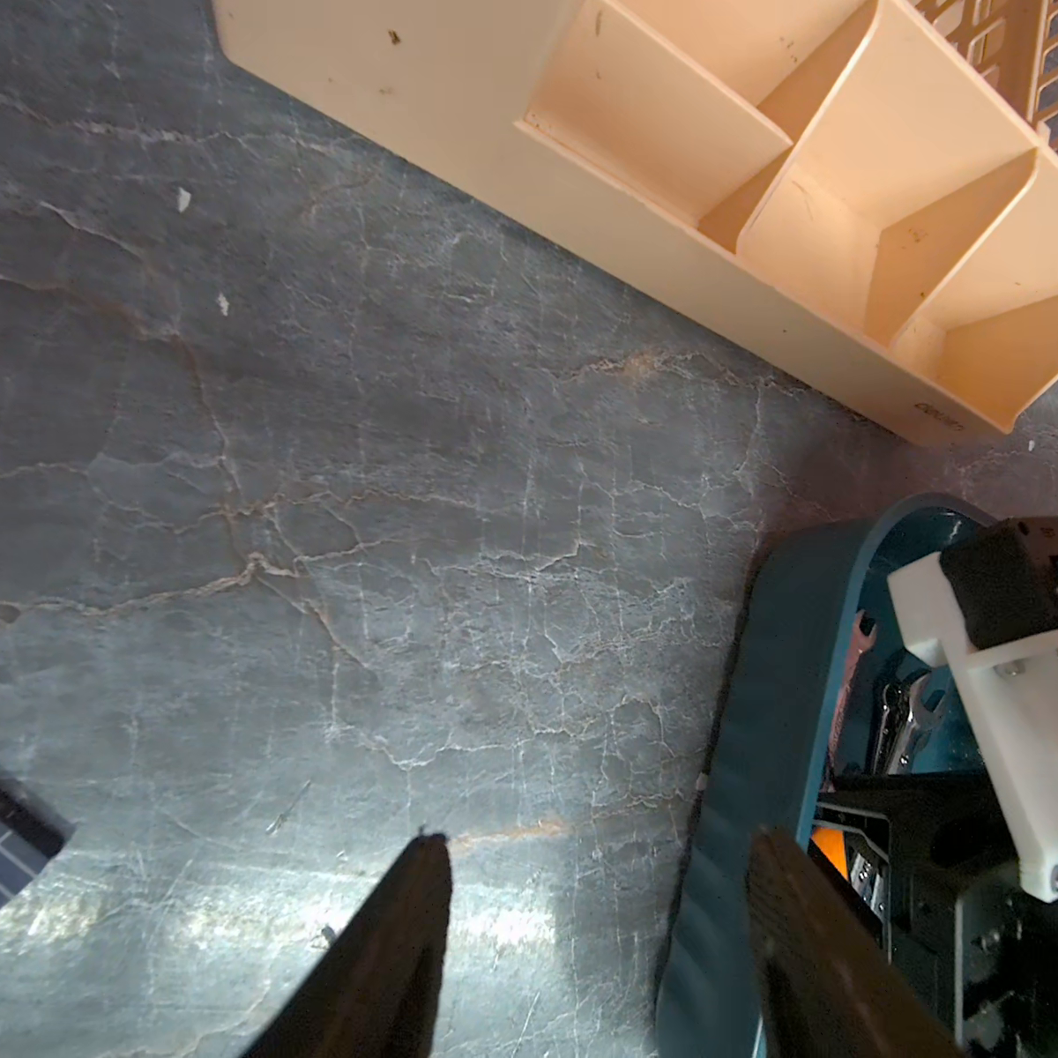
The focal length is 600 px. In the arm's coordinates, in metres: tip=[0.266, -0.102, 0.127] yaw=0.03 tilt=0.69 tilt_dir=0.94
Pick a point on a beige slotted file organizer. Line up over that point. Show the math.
Beige slotted file organizer: pixel (778, 160)
Going straight down, the gripper lands at: (441, 706)
Gap right in the image ~ 0.092 m
Gap up in the image ~ 0.165 m
Image right, in the arm's axes = (cos(yaw), sin(yaw)) = (cos(0.03), sin(0.03)) = (1.000, 0.030)
Image up, in the arm's axes = (-sin(yaw), cos(yaw)) = (-0.030, 1.000)
Move = gap right * image right + gap up * image up = 0.092 * (1.000, 0.030) + 0.165 * (-0.030, 1.000) = (0.087, 0.168) m
Target = tip + move = (0.266, -0.102) + (0.087, 0.168) = (0.353, 0.066) m
Length of the move = sqrt(0.087**2 + 0.168**2) = 0.189 m
Lined up already (within 0.02 m)? 0.189 >= 0.02, so no
